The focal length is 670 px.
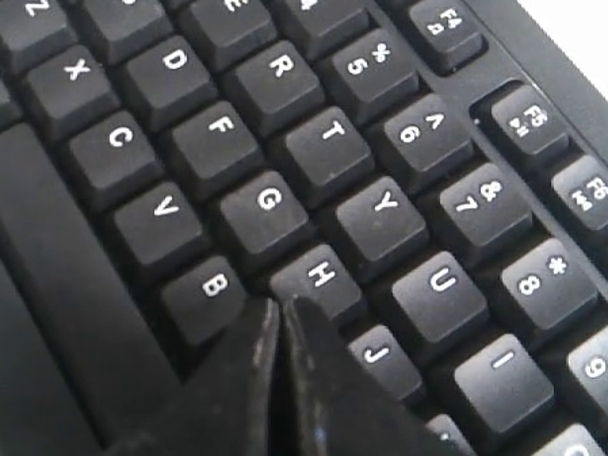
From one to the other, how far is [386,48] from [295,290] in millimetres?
57

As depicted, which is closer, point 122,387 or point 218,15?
point 122,387

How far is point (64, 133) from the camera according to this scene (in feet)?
0.46

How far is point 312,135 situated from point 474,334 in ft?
0.17

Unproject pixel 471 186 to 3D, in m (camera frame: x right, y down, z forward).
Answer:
(0.034, -0.009, 0.136)

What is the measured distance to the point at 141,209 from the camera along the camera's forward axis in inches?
5.24

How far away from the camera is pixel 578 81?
5.78 inches

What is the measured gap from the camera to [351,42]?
0.14 meters

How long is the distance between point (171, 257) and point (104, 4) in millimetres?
60

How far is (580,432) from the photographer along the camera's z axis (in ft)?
0.41

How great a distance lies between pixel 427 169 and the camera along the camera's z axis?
13.7 centimetres

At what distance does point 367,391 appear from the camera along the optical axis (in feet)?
0.28

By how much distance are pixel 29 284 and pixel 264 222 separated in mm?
48

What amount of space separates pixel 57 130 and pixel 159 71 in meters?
0.03

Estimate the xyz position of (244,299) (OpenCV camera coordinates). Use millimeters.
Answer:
(-12, 14, 129)

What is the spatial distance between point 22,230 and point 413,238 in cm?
7.8

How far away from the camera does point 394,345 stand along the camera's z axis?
5.02 inches

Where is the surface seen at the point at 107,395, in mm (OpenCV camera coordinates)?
(-36, 31, 124)

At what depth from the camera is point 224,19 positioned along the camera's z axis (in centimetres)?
14.5
